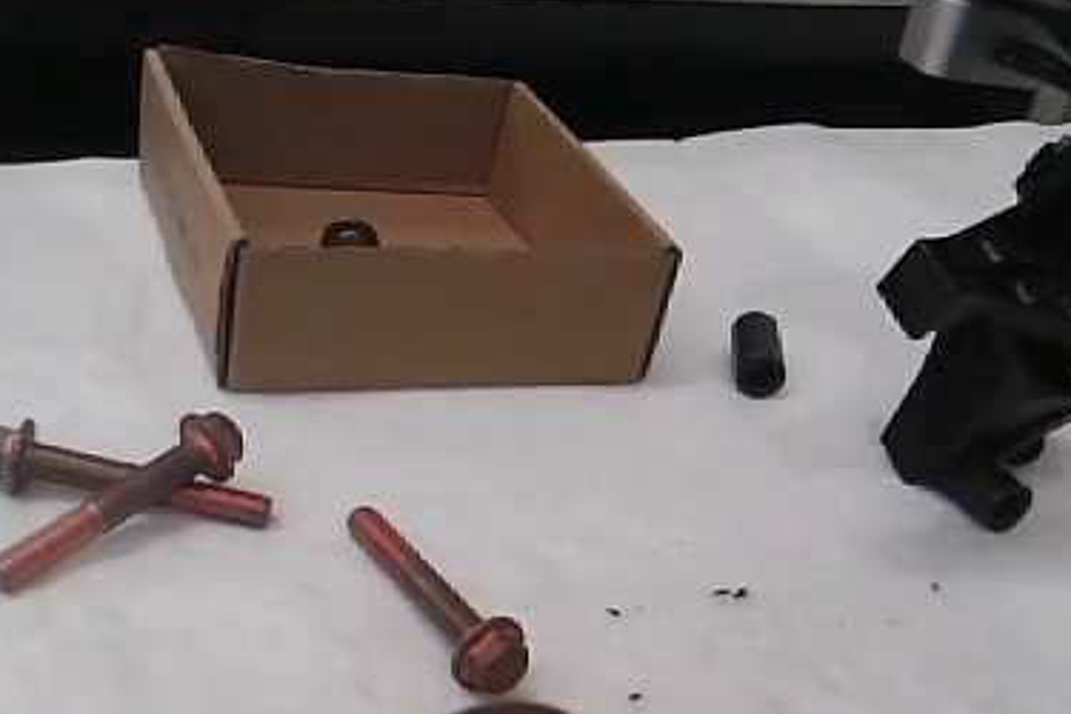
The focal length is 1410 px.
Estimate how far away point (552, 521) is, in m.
0.401
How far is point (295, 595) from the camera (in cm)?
35.3
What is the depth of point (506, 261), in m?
0.431
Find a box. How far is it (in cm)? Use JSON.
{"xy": [521, 272], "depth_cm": 43.5}
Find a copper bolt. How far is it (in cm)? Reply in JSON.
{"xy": [486, 644], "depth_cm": 32.9}
